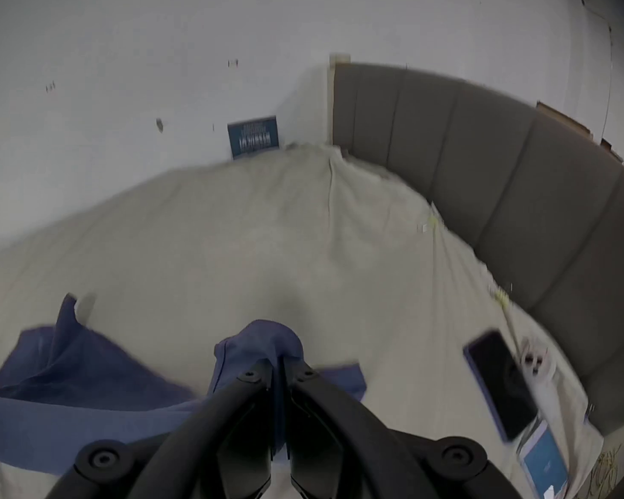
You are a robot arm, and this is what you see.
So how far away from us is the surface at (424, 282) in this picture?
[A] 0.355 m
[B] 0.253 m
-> [A] 0.355 m
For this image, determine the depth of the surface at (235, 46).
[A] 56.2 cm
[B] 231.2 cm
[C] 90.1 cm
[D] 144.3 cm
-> [A] 56.2 cm
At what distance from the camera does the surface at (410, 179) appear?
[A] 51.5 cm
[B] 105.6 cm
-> [A] 51.5 cm
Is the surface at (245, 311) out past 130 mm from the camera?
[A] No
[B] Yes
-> [B] Yes
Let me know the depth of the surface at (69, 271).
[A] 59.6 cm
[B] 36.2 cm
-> [B] 36.2 cm
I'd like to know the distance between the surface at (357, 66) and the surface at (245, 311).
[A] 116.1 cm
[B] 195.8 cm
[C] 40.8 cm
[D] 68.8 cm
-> [D] 68.8 cm
